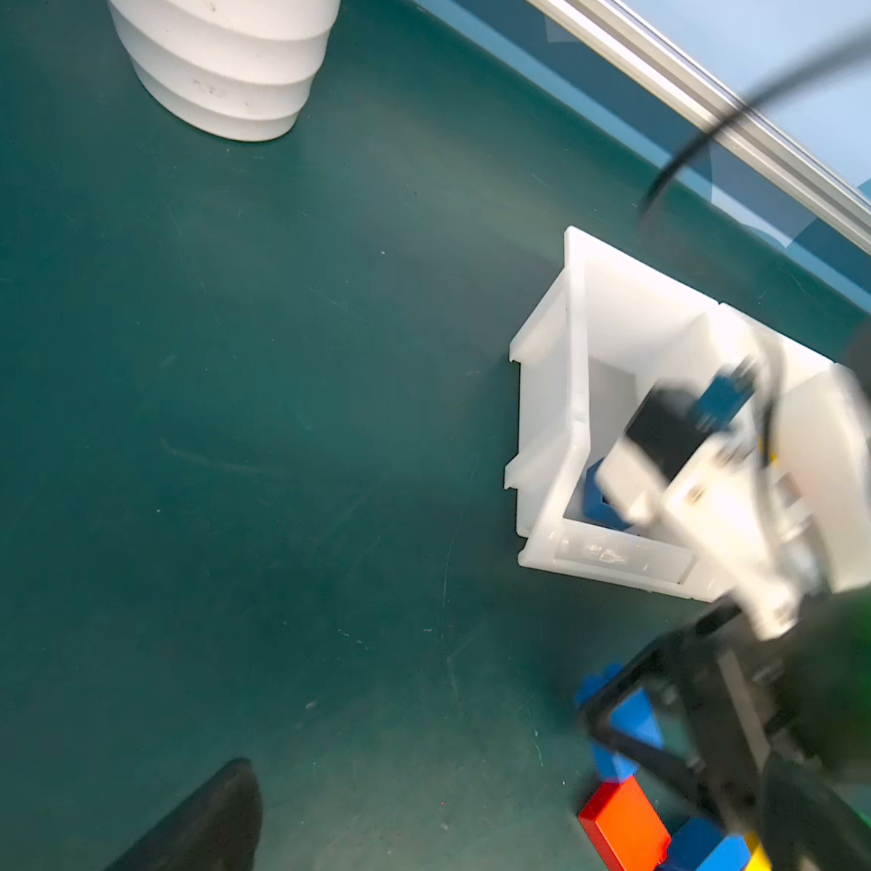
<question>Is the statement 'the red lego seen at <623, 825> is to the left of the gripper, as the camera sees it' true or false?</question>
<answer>False</answer>
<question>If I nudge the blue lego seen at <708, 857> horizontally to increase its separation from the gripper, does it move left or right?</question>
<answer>Right</answer>
